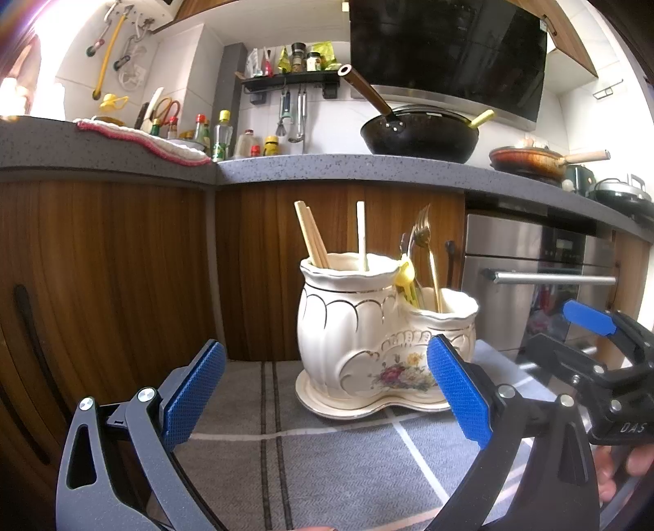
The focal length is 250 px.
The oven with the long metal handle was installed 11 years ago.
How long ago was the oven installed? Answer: 11 years ago
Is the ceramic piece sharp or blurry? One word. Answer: Sharp
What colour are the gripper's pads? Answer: Blue
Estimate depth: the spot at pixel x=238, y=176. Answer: 39 centimeters
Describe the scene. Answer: A decorated ceramic utensil holder stands on a cloth-covered surface in a kitchen, with gripper jaws in the foreground. Behind it are wood-grain cabinets and a speckled grey counter holding pans and bottles. More utensils hang on the tiled wall.
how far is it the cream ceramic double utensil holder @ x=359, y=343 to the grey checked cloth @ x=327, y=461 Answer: 11 centimeters
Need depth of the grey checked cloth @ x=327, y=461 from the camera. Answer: 17 centimeters
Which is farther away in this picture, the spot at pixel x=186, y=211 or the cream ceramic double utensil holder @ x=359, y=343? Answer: the spot at pixel x=186, y=211
